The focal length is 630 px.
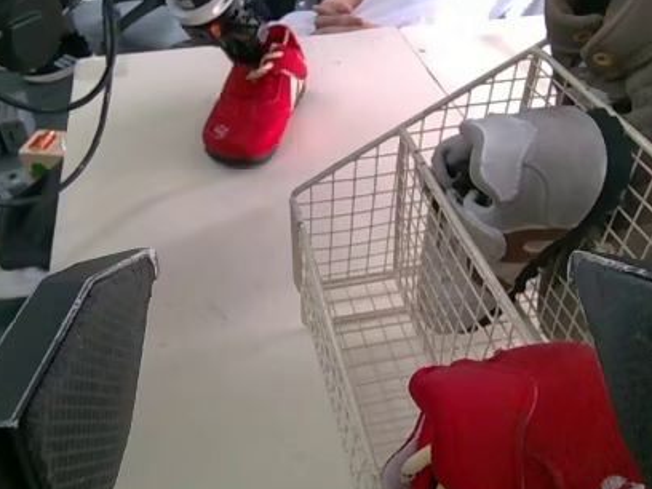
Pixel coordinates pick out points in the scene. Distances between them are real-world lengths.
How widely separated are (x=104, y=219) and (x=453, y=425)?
427 mm

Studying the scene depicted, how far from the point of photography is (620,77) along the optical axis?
282 millimetres

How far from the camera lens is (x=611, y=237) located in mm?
296

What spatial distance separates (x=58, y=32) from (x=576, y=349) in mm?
355

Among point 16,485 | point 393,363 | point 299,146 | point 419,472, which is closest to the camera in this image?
point 16,485

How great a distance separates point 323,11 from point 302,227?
0.800 meters

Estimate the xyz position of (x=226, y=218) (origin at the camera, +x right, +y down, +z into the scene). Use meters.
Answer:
(-0.082, -0.022, 0.514)

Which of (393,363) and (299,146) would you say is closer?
(393,363)

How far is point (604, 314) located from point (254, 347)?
0.340m

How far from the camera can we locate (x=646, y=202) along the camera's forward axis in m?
0.265

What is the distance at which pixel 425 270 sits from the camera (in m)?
0.344

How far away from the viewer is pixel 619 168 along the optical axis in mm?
262

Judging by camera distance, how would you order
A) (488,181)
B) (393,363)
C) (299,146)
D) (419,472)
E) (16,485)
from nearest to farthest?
(16,485)
(419,472)
(488,181)
(393,363)
(299,146)

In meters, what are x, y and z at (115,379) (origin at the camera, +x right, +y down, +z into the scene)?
(-0.027, 0.018, 0.081)

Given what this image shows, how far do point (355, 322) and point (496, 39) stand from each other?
1.595 ft

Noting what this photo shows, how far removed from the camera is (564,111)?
271 millimetres

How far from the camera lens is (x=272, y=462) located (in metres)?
0.353

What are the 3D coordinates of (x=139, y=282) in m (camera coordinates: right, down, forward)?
(-0.028, 0.006, 0.094)

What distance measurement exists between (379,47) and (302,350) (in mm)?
455

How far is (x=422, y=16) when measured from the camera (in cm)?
105.8

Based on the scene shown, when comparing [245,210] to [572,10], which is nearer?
[572,10]

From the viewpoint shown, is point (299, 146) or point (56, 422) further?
point (299, 146)

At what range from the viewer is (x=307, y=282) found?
0.380 meters
